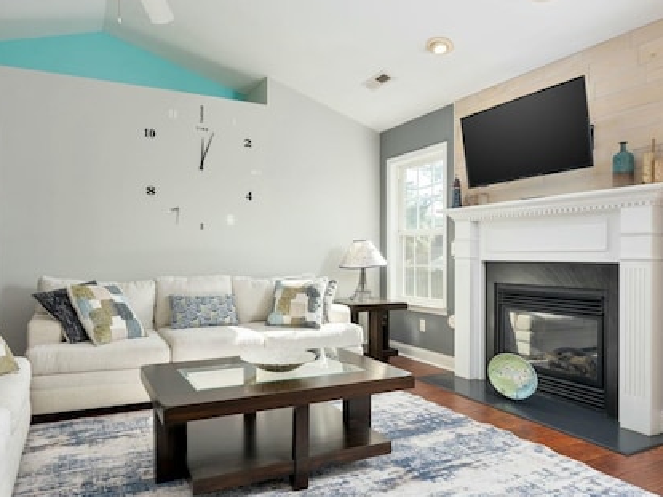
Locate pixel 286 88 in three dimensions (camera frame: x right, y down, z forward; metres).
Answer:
(-0.46, -1.58, 4.72)

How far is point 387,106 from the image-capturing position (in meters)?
4.68

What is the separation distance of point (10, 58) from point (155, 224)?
1.90 m

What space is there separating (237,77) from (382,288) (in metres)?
2.66

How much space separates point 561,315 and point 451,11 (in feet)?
7.24

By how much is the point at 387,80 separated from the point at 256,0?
1.34 meters

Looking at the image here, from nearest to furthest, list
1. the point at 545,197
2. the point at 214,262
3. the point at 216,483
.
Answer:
the point at 216,483 < the point at 545,197 < the point at 214,262

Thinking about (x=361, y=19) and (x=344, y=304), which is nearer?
(x=361, y=19)

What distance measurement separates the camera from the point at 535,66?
11.9 ft

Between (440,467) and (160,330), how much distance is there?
92.1 inches

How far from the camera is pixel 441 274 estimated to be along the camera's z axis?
15.0 feet

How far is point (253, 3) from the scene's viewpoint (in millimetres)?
3499

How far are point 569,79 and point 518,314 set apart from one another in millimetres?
1716

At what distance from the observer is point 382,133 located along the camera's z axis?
5.25m

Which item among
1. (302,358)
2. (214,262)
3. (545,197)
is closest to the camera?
(302,358)

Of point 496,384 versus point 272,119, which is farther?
point 272,119

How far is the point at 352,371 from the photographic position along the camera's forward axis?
232 centimetres

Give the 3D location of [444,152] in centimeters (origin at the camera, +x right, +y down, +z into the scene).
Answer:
(101, -87, 444)

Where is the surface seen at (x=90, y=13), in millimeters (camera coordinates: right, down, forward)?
(-2034, -1968, 3859)

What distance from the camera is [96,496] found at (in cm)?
189

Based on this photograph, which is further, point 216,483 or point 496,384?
point 496,384

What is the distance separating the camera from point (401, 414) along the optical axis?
304cm

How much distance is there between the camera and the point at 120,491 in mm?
1936
